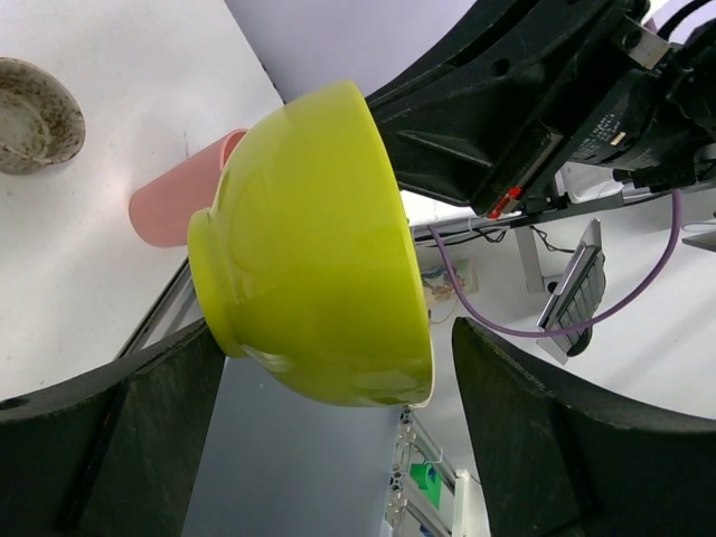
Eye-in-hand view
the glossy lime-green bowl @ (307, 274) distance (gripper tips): 49 mm
